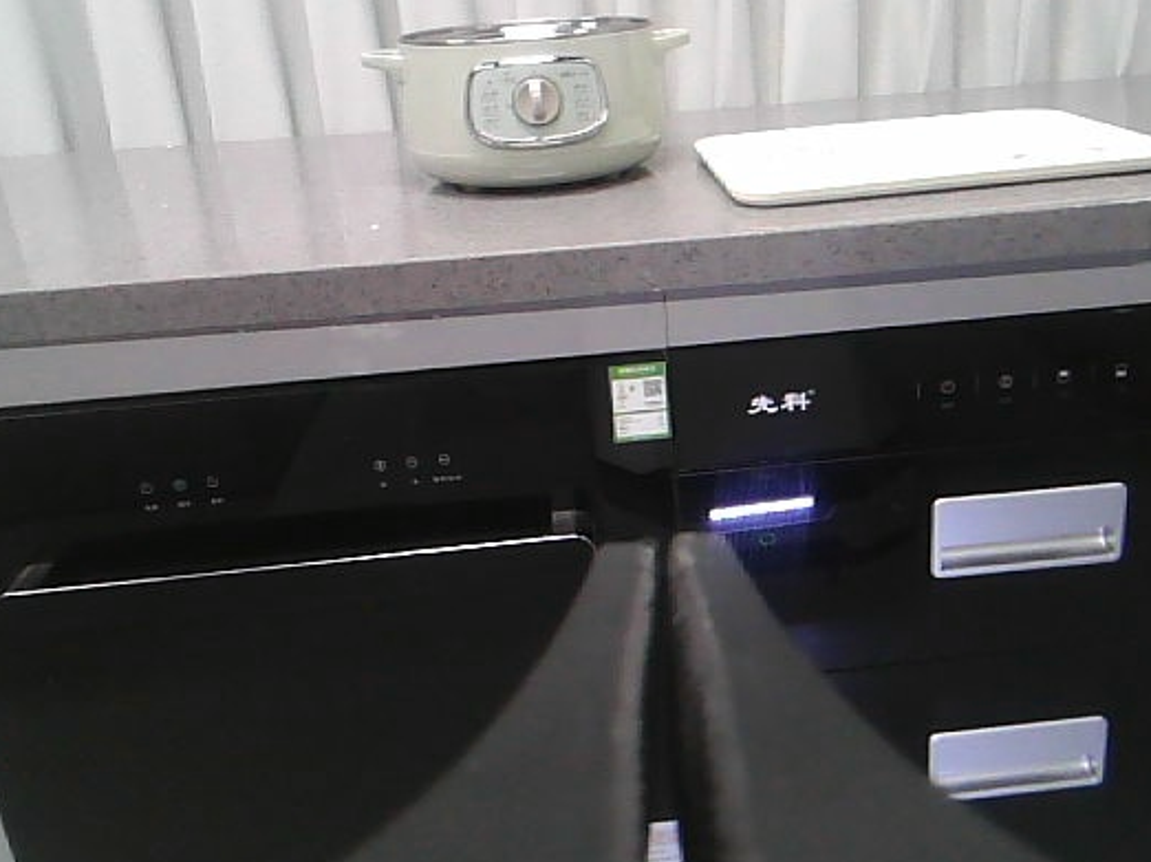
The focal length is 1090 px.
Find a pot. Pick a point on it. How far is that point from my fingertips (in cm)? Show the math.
Where the fingertips would meet: at (654, 609), depth ≈ 12.0 cm
Pot: at (525, 102), depth ≈ 90.7 cm
Ahead = object depth - fingertip depth = 90.7 - 12.0 = 78.7 cm
Right of the fingertips ≈ -10.5 cm
Down from the fingertips ≈ -22.6 cm
Total distance = sqrt(ahead^2 + right^2 + down^2) = sqrt(78.7^2 + (-10.5)^2 + (-22.6)^2) = 82.6 cm
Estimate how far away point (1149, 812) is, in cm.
102.8
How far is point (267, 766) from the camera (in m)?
0.911
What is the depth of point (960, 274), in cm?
82.7
